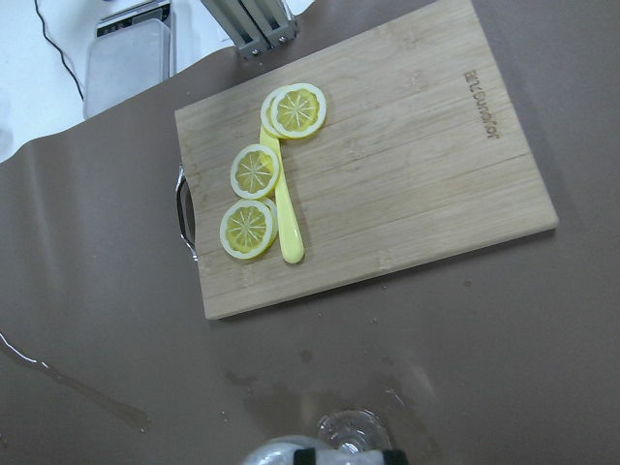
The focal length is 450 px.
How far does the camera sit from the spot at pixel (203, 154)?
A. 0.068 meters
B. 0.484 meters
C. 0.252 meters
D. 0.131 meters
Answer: B
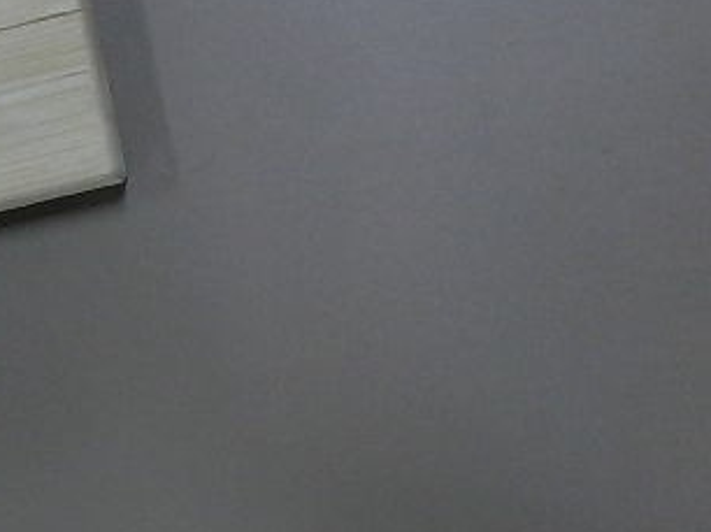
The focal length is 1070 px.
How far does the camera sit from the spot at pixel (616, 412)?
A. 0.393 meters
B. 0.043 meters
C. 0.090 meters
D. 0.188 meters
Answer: A
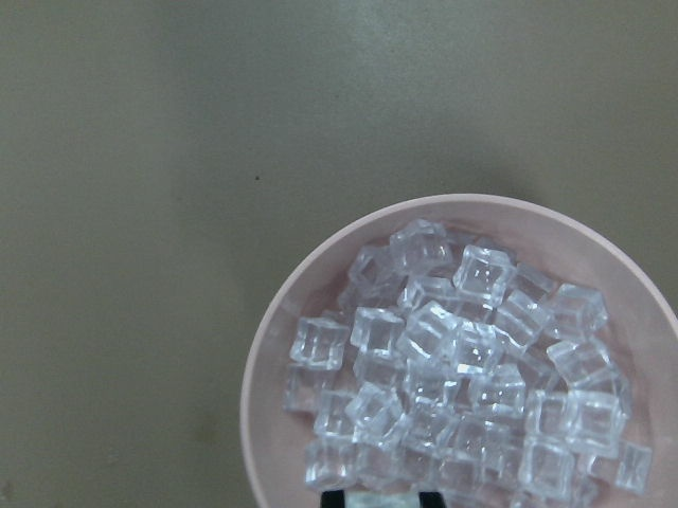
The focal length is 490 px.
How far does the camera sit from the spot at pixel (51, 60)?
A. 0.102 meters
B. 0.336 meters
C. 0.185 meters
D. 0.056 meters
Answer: B
